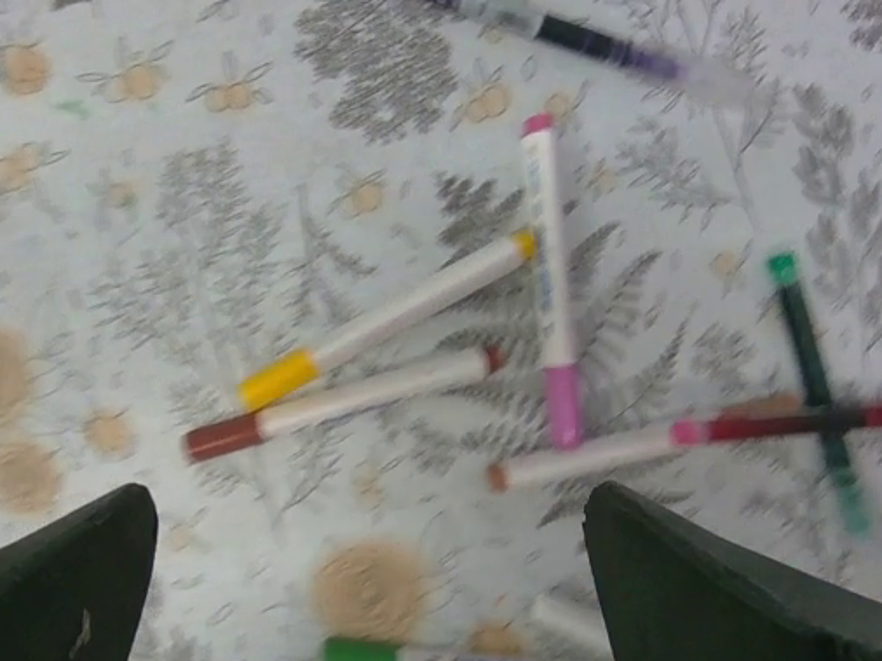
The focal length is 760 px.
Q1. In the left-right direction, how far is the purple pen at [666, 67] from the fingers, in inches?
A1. 4.3 inches to the right.

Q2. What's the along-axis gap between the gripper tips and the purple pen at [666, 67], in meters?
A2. Roughly 0.193 meters.

